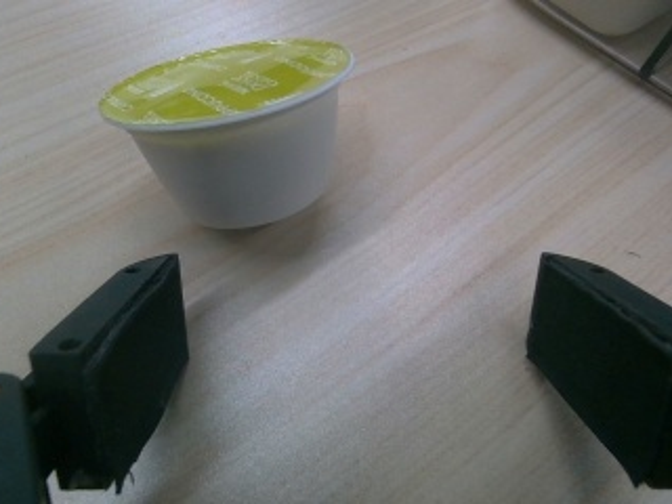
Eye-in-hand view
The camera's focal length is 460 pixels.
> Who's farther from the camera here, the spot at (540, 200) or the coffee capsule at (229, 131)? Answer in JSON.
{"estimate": "spot at (540, 200)"}
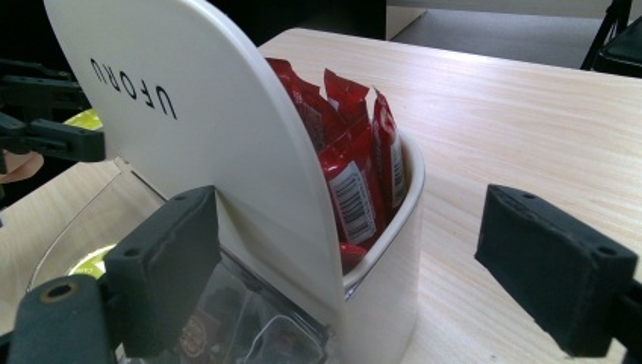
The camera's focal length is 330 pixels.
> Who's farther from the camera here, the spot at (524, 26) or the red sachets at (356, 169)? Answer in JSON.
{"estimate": "spot at (524, 26)"}
